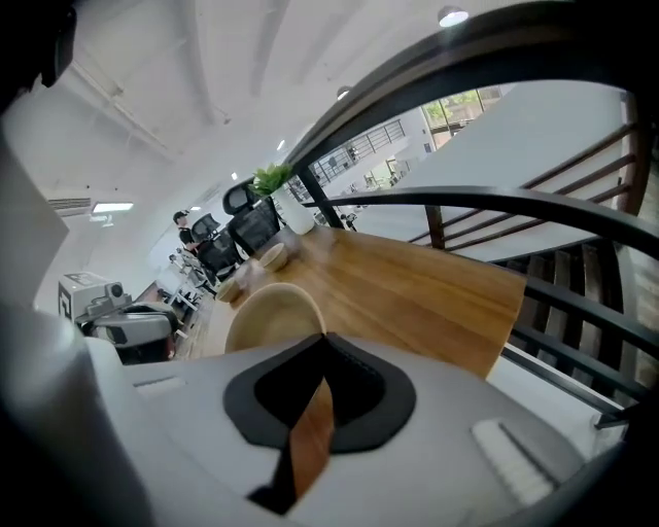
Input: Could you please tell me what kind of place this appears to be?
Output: An indoor office or workspace
Input: Tell me the distance from the viewpoint to the surface at (322, 174). (in centimeters) No need to be exact. Answer in JSON.
Output: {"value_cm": 545}
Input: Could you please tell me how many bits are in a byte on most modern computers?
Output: Eight bits
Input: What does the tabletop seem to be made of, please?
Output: It seems to be made of wood.
Input: I'd like the distance from the camera to the surface at (367, 296). (in centimeters) No need to be exact. Answer in JSON.
Output: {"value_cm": 26}
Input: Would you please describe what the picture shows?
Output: A wide-angle view from a gripper shows bowls and a potted green plant on a table beside dark railings, with office chairs and a person in the background.
Input: Give me the range from the camera to the bowl at (269, 315). (in centimeters) No need to be exact. Answer in JSON.
Output: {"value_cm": 15}
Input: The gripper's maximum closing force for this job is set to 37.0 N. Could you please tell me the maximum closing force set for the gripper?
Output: 37.0 N
Input: Can you tell how far the surface at (421, 264) is from the camera in centimeters? No need to be exact. Answer in JSON.
Output: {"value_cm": 24}
